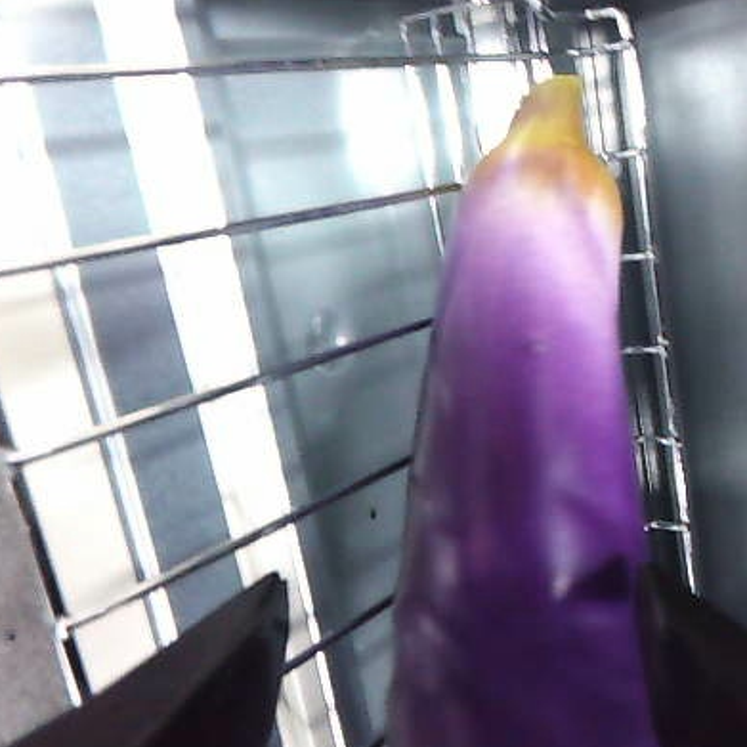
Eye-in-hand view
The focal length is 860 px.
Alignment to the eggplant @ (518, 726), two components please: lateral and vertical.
right 7 millimeters, down 12 millimeters

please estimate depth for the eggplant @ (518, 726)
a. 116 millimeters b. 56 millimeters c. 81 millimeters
a.

